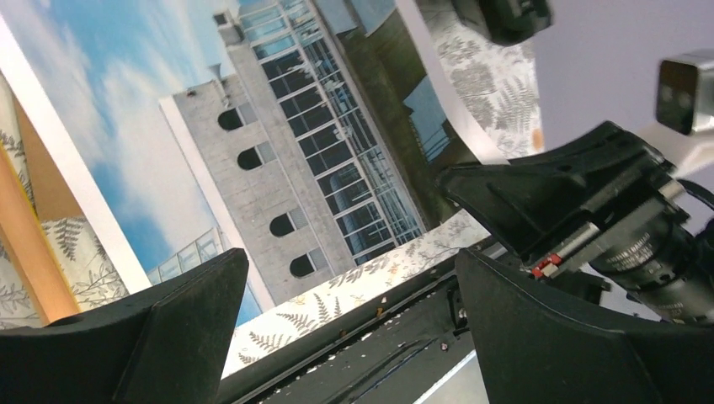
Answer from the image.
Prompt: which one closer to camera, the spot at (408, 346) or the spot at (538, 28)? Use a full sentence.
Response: Of the spot at (408, 346) and the spot at (538, 28), the lower depth value goes to the spot at (538, 28).

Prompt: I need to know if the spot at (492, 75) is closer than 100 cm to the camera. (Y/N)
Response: Y

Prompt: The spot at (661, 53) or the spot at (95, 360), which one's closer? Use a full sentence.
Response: Of the spot at (95, 360) and the spot at (661, 53), the lower depth value goes to the spot at (95, 360).

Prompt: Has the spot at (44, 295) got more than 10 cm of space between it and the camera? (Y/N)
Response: Y

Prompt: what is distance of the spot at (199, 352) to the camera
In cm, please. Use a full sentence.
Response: The scene depth at the spot at (199, 352) is 10.3 cm.

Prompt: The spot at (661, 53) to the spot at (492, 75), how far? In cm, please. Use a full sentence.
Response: A straight line from the spot at (661, 53) to the spot at (492, 75) would be 27.6 cm long.

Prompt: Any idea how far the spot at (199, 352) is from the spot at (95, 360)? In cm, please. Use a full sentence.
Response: The spot at (199, 352) and the spot at (95, 360) sit about 4.3 cm from each other.

